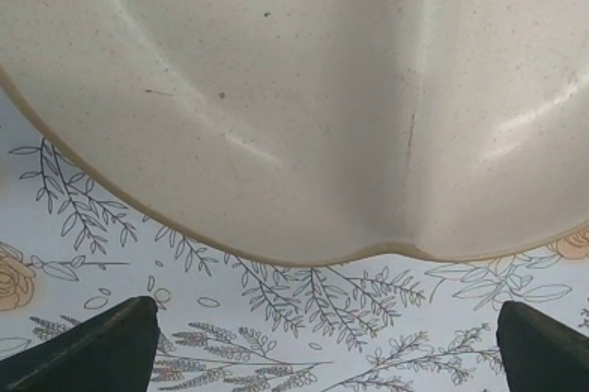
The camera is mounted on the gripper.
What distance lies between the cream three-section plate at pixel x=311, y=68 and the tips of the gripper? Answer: The cream three-section plate at pixel x=311, y=68 is 0.067 m away.
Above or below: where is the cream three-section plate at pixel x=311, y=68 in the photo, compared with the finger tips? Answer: The cream three-section plate at pixel x=311, y=68 appears above the finger tips in the photo.
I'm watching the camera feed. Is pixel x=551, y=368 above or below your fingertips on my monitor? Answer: In the shot, pixel x=551, y=368 is below the fingertips.
